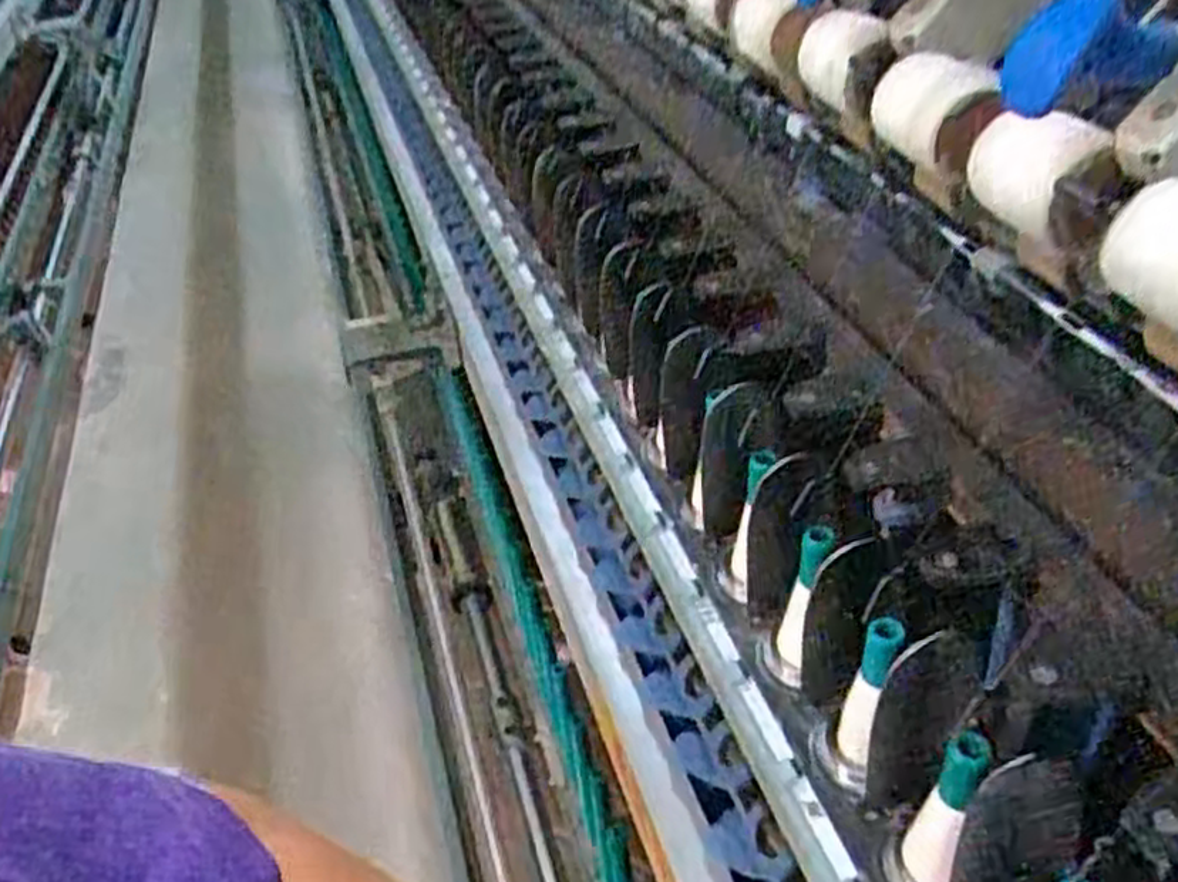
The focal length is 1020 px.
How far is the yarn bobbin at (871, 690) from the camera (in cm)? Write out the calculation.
Opposite edges: (892, 617), (846, 761)
Physical size ≈ 7.6 cm
Size in pixels = sqrt((892 - 846)^2 + (761 - 617)^2) = 151 px
Distance = focal length * physical size / size in pixels = 1020 * 7.6 / 151 = 51.3 cm
